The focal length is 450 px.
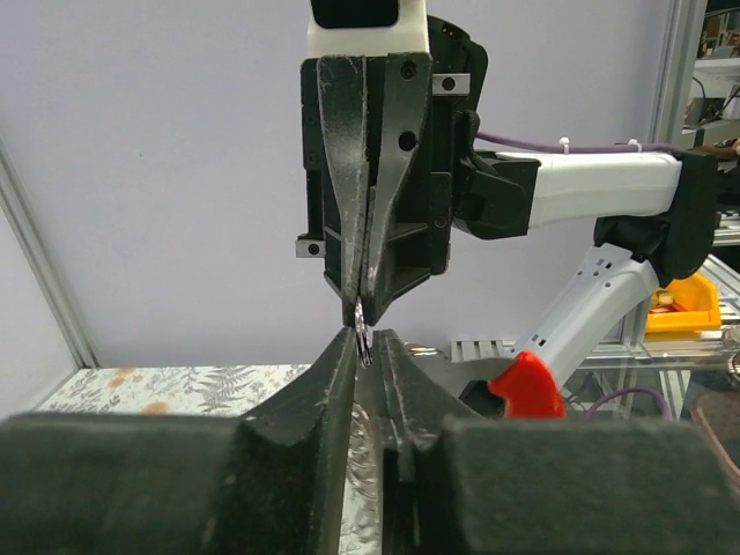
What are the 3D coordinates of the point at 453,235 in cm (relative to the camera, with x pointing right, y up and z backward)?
(13.2, 7.8, -73.3)

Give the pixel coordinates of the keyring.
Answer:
(365,335)

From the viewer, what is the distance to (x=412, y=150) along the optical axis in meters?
0.182

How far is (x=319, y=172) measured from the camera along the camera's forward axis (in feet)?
0.743

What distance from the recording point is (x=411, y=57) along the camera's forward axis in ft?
0.620

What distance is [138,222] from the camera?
0.774 meters

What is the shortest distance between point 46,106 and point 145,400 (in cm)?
49.7

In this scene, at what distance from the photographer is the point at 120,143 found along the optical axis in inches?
28.16

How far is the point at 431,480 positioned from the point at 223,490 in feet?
0.054

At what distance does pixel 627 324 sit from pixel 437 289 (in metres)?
0.317

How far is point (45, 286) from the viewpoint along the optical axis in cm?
83.0

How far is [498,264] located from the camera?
748 millimetres

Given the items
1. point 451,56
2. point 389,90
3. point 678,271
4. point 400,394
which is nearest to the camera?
point 400,394

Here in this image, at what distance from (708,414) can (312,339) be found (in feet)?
2.036

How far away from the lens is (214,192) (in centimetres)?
73.7

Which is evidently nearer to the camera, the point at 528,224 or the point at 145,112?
the point at 528,224

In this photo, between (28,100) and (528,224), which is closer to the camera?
(528,224)

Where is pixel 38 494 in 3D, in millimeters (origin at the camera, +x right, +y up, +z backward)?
(-23, -14, -30)
